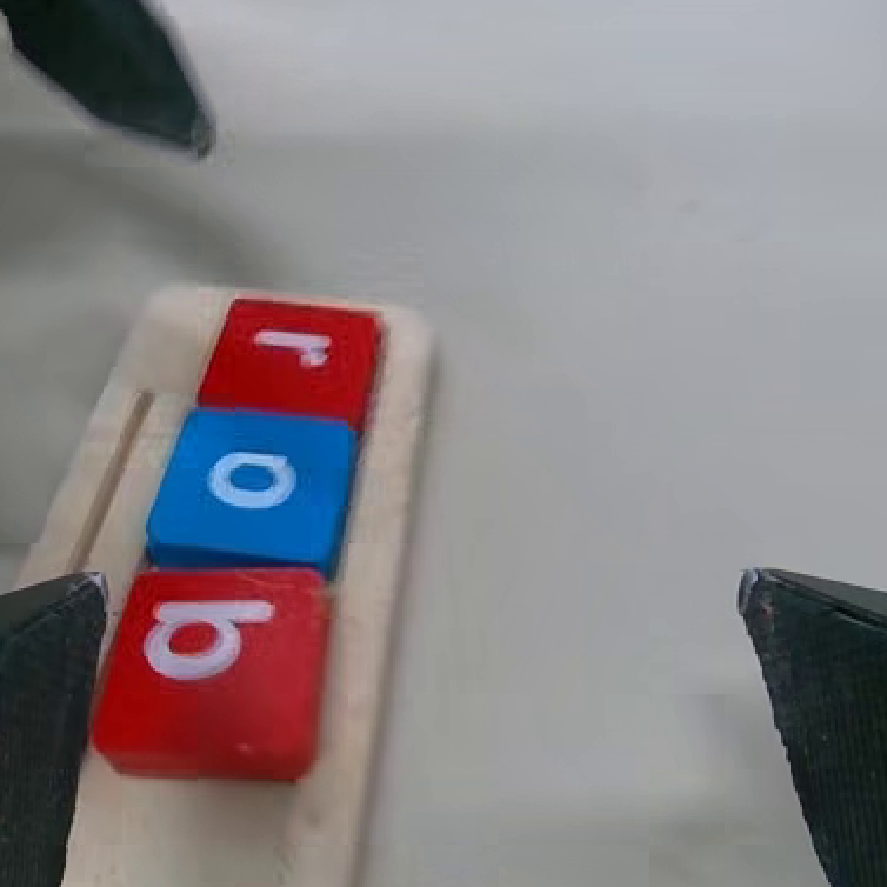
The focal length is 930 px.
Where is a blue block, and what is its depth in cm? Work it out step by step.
Location: (257, 488)
Edges: (163, 484), (350, 503)
Size in pixels = sqrt((350 - 163)^2 + (503 - 484)^2) = 188 px
Actual size: about 3.2 cm
Depth = focal length * actual size / size in pixels = 930 * 3.2 / 188 = 15.8 cm
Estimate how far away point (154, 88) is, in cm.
15.1
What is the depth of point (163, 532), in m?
0.153
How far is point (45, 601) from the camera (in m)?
0.087
